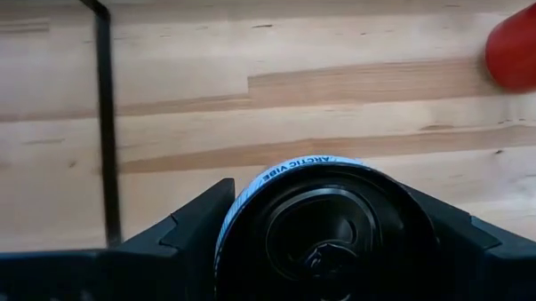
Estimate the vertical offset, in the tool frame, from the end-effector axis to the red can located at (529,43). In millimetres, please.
up: 49 mm
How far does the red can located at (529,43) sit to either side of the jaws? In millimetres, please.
right: 160 mm
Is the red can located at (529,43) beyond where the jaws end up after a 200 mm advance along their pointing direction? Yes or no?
no
